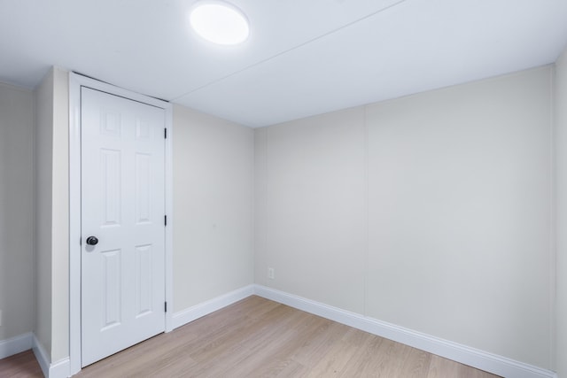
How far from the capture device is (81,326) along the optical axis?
1.93 meters

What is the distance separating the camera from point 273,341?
2.34 metres

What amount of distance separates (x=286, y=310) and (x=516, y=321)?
2050 mm

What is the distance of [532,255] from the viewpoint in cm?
180

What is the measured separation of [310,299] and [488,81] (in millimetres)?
2652

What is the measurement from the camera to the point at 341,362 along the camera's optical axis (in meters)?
2.05

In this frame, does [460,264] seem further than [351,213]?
No

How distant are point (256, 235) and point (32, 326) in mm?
2275

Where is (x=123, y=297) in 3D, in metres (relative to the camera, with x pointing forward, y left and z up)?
(2.18, 1.38, -0.93)

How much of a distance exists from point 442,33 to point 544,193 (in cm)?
134

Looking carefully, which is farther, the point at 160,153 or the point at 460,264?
the point at 160,153

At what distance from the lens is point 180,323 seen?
2.56 m

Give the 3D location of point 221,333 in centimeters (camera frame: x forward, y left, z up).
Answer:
(245, 61, -140)

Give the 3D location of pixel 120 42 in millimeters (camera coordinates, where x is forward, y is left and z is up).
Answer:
(1535, 989, 890)

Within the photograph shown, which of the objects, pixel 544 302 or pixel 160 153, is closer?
pixel 544 302

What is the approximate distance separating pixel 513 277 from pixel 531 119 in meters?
1.15

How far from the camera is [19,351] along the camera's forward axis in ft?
6.91

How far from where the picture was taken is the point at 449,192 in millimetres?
2098

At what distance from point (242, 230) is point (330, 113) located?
1822 millimetres

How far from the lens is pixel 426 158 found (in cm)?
221

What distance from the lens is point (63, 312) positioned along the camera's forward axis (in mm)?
1851
